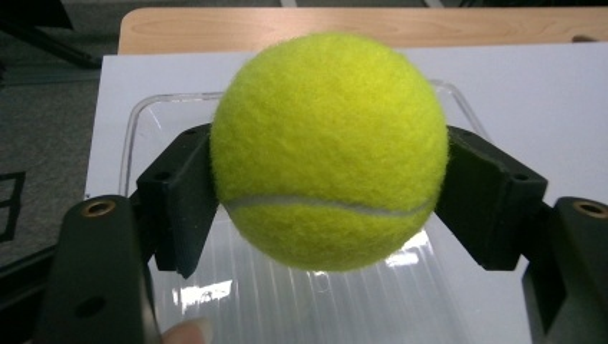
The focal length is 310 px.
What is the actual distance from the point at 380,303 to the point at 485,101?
0.208 m

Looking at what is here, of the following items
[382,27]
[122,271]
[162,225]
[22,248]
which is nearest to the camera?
[122,271]

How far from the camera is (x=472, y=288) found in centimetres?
18.0

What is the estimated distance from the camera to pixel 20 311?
6.4cm

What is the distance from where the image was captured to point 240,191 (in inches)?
3.30

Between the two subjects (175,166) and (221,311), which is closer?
(175,166)

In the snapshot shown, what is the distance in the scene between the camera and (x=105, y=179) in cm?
19.4

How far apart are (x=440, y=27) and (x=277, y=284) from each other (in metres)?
0.356

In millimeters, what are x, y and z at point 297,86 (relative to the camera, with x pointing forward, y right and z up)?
(74, -1, 20)

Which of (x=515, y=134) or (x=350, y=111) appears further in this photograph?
(x=515, y=134)

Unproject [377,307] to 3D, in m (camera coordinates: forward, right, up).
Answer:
(0.170, 0.042, -0.075)

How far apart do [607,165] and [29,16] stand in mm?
1519

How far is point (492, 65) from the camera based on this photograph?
30.6 cm

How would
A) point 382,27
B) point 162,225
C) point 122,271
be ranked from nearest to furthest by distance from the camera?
point 122,271 < point 162,225 < point 382,27

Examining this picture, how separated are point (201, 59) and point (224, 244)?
6.51 inches

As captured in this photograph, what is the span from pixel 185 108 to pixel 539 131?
0.284 metres

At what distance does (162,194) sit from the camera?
7.4 cm

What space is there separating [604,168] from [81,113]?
50.17 inches

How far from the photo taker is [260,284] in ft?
0.553

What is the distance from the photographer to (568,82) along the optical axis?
1.015ft

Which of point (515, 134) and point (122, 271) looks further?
point (515, 134)

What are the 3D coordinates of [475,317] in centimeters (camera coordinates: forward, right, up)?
(17.1, 9.6, -8.1)

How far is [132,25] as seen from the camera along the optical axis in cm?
30.4
